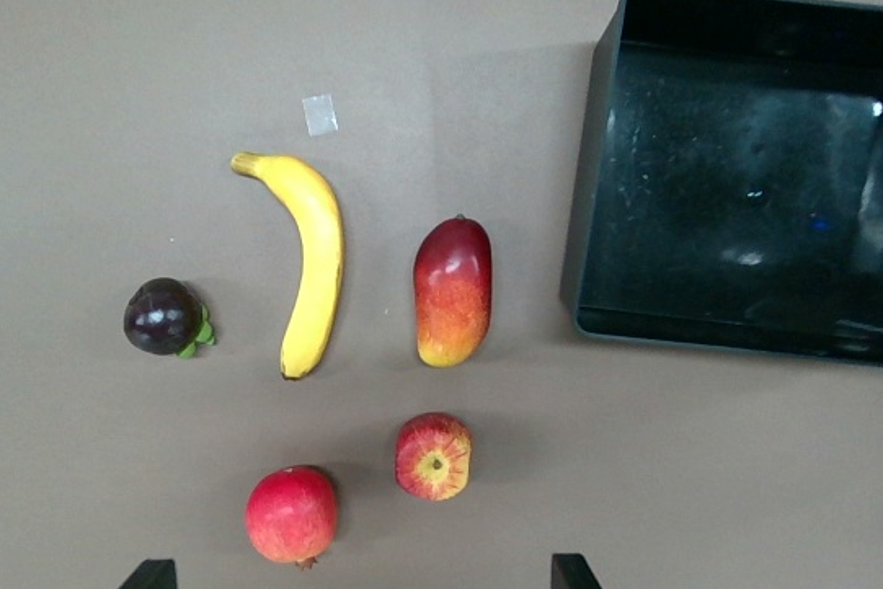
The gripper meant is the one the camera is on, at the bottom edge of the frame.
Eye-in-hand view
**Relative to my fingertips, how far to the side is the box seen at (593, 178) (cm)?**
14.5 cm right.

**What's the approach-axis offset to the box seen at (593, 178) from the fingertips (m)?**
0.313 m.

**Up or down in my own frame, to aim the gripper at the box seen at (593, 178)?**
Up.

